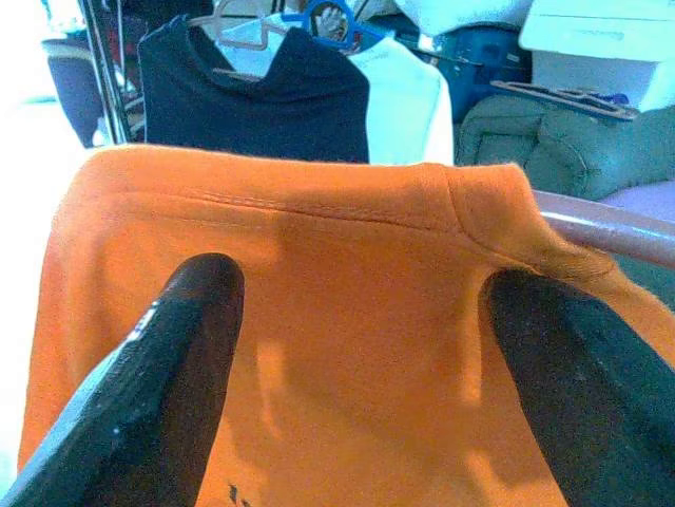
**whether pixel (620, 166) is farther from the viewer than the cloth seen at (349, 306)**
Yes

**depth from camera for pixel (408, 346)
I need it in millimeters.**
113mm

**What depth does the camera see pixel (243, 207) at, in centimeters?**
10.6cm

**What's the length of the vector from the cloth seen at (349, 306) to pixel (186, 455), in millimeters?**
56mm

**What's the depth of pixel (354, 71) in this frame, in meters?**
0.572m

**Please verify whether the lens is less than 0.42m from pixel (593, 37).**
No

